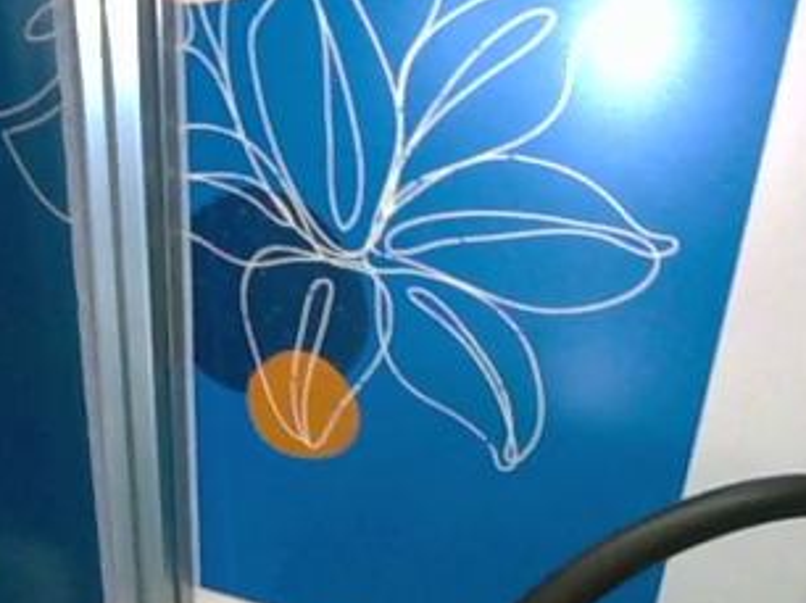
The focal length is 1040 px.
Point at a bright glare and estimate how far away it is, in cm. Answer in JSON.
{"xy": [636, 35], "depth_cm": 39.5}
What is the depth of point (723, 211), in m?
0.412
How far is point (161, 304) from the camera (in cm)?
50.8
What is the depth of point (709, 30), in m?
0.385
